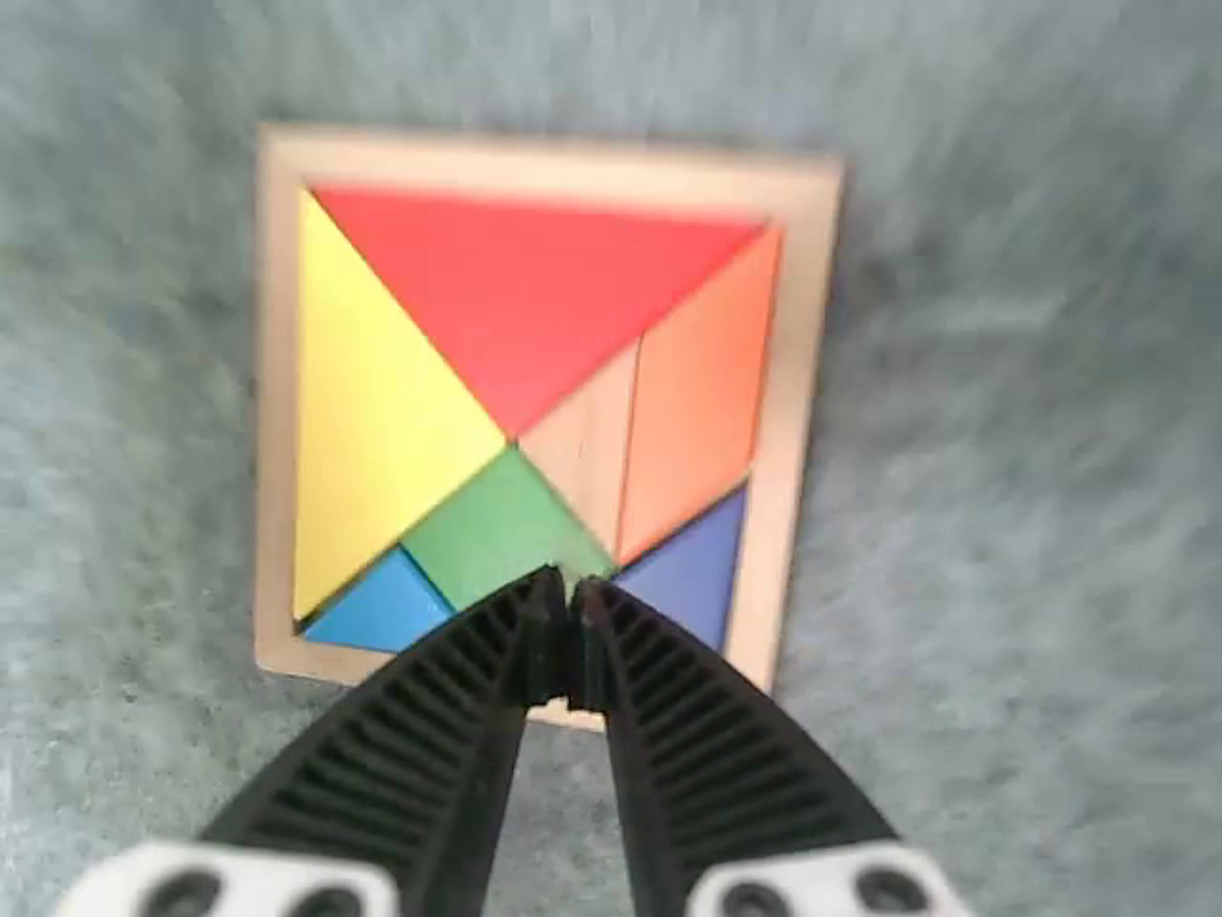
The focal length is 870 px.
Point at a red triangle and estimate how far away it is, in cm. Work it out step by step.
Pixel: (527, 295)
Endpoints: (518, 433), (537, 205)
Span in the image = √((537 − 518)² + (433 − 205)²) = 229 px
Real span ≈ 5.0 cm
Distance from the camera = focal length × real span ÷ span in the image = 870 × 5.0 ÷ 229 = 19.0 cm
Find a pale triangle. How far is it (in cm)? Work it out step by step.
Pixel: (579, 440)
Endpoints: (522, 436), (627, 448)
Span in the image = √((627 − 522)² + (448 − 436)²) = 106 px
Real span ≈ 2.4 cm
Distance from the camera = focal length × real span ÷ span in the image = 870 × 2.4 ÷ 106 = 19.7 cm
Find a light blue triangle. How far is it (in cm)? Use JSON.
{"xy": [392, 606], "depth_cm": 21.2}
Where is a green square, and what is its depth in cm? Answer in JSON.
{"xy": [503, 526], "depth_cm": 20.1}
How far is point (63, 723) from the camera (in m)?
0.244
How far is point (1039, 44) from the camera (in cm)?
16.2
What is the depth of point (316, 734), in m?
0.091
